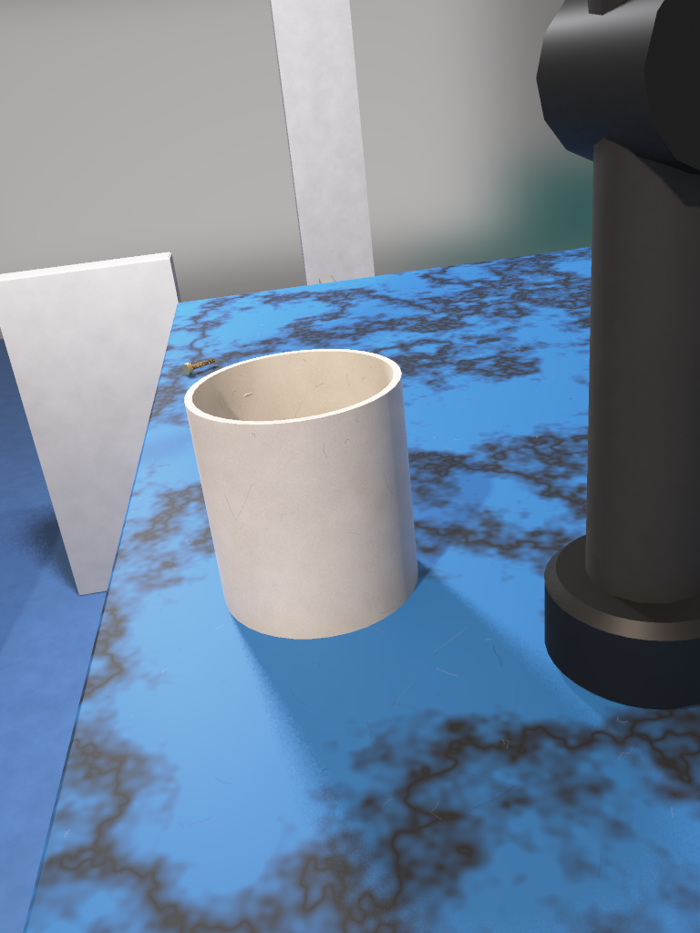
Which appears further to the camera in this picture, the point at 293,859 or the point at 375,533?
the point at 375,533

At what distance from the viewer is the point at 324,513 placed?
11.88 inches

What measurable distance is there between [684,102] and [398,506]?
0.581 ft

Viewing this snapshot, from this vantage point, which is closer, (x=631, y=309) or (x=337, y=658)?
(x=631, y=309)

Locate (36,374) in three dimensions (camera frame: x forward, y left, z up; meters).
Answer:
(1.765, 0.683, 0.201)

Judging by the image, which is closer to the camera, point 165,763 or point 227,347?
point 165,763

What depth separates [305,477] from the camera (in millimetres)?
295

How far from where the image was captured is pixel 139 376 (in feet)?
5.901

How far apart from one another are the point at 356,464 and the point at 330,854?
0.131 meters

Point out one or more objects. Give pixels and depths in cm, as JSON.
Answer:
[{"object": "bolt", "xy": [190, 368], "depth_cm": 65.7}]

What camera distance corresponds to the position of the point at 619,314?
0.761ft

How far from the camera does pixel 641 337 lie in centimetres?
23.0

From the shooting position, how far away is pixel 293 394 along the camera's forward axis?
369mm

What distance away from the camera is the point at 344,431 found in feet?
0.957

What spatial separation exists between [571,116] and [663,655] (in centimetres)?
16.4

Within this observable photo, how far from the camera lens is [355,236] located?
275.7 cm

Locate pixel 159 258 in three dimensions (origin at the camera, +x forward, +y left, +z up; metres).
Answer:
(1.705, 0.400, 0.438)
